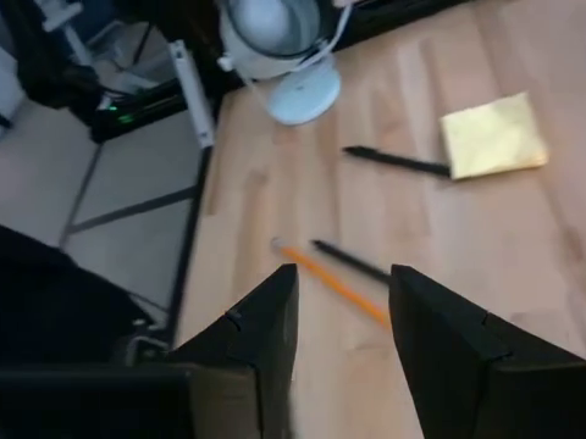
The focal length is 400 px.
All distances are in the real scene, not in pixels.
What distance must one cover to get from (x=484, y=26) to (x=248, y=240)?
14.86 inches

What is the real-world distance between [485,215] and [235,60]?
30.7 centimetres

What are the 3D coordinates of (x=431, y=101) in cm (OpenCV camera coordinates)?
(15.5, -13.1, 43.4)

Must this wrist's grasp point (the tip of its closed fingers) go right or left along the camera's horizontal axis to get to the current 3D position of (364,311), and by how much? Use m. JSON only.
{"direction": "right", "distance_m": 0.047}

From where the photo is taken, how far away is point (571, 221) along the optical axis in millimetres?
303

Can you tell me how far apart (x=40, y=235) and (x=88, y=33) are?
1159mm

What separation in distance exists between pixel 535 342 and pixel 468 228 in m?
0.298

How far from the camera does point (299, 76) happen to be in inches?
21.35

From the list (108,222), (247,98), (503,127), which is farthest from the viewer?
(108,222)

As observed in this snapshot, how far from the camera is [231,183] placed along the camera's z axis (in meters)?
0.516

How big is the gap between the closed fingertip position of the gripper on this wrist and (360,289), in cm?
25.6

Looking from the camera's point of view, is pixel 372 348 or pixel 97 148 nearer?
pixel 372 348

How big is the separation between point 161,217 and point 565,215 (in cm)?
179.5

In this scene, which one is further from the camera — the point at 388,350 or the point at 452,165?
the point at 452,165

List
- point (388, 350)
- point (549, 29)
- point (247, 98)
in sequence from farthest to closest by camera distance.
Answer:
point (247, 98) > point (549, 29) > point (388, 350)

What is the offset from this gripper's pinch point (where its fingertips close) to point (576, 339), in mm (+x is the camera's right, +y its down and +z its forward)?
(180, 66, 154)

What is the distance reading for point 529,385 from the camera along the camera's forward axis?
5.0 centimetres

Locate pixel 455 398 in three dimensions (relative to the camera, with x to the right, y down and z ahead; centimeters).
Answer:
(2.9, 3.2, 6.9)

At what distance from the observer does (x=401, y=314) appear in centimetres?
9.5

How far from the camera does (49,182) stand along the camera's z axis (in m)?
2.607

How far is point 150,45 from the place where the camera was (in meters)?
2.859

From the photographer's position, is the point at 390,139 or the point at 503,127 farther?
the point at 390,139

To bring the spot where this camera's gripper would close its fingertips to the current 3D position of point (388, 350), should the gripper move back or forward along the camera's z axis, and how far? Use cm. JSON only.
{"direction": "forward", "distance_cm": 21.0}

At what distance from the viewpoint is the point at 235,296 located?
1.370 feet

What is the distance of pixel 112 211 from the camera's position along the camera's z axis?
2.112 metres

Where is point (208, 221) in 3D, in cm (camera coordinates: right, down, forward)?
(-10.4, 0.2, 49.8)

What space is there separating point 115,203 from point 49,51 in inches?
64.68
